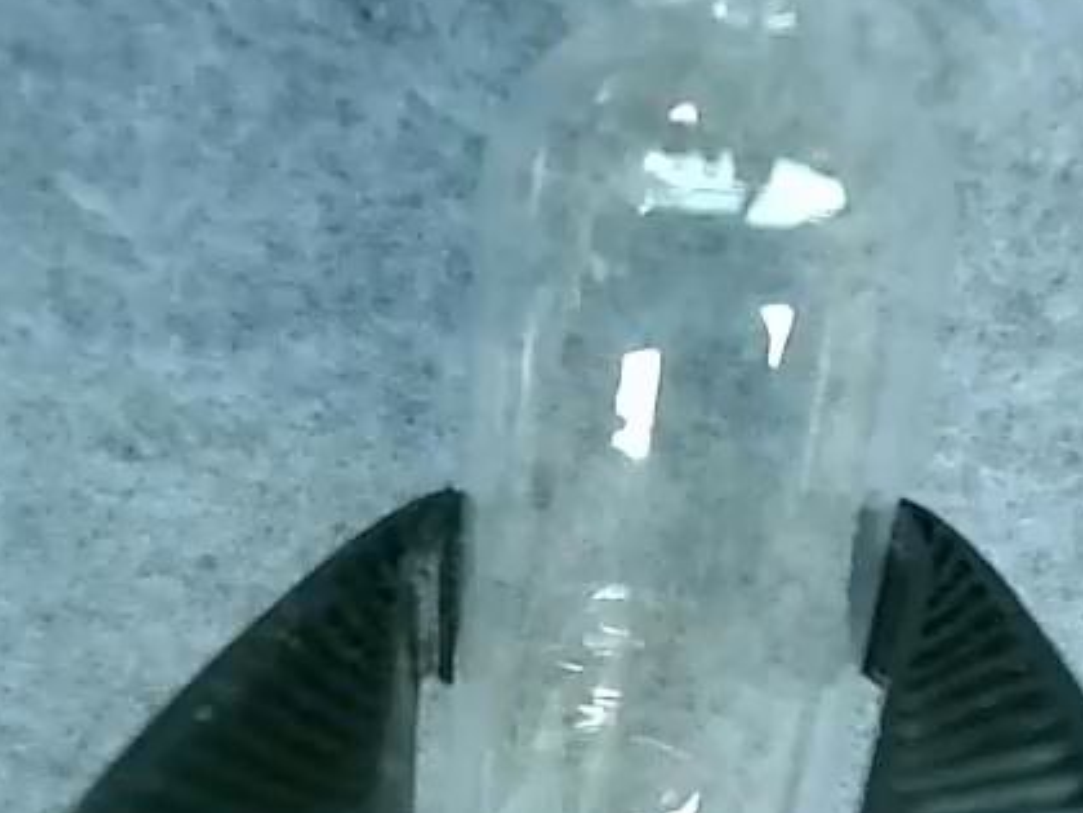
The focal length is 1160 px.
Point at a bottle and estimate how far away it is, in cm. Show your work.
Position in the image: (715, 249)
Endpoints: (475, 367), (915, 389)
Size in pixels = sqrt((915 - 475)**2 + (389 - 367)**2) = 441 px
Physical size ~ 4.8 cm
Distance = focal length * physical size / size in pixels = 1160 * 4.8 / 441 = 12.6 cm
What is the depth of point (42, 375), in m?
0.127
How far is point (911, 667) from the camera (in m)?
0.100
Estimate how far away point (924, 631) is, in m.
0.103
